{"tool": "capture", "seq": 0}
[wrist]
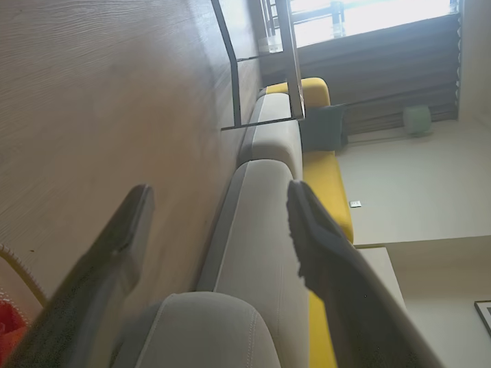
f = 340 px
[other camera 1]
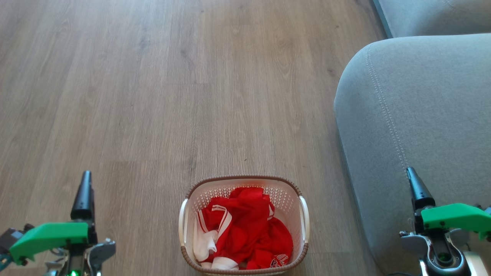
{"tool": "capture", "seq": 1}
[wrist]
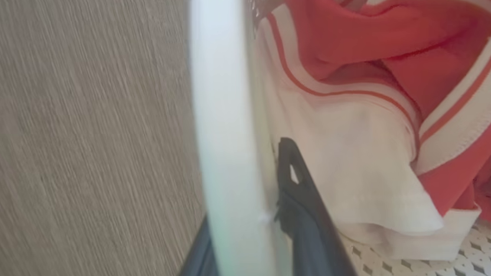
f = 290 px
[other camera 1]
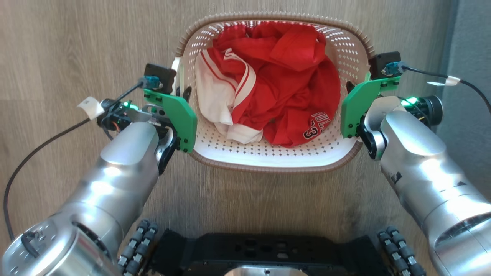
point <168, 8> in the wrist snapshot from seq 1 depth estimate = 0.22 meters.
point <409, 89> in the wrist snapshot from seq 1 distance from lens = 0.14 meters.
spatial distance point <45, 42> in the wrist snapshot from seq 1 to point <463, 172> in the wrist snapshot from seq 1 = 0.29 meters.
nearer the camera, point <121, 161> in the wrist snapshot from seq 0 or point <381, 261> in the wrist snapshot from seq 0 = Point <121, 161> in the wrist snapshot from seq 0.
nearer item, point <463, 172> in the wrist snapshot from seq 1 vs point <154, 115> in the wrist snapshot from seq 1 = Point <463, 172> in the wrist snapshot from seq 1.
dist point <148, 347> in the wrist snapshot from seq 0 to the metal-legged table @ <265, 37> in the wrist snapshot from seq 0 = 3.11 meters.
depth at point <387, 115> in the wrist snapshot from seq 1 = 0.15 meters.
